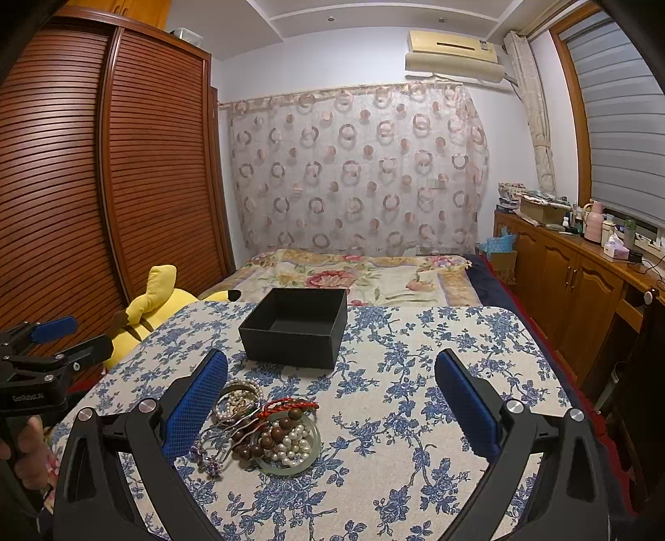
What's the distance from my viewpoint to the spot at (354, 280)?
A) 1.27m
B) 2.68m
A) 1.27m
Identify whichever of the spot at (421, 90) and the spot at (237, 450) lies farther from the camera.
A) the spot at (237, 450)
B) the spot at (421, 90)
B) the spot at (421, 90)
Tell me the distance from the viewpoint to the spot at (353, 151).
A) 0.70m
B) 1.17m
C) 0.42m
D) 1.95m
D) 1.95m
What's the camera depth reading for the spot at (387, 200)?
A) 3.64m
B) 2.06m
B) 2.06m
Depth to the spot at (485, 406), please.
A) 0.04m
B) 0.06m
B) 0.06m
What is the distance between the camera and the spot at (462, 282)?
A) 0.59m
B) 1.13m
B) 1.13m
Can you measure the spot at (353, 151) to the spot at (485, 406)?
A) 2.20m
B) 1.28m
A) 2.20m
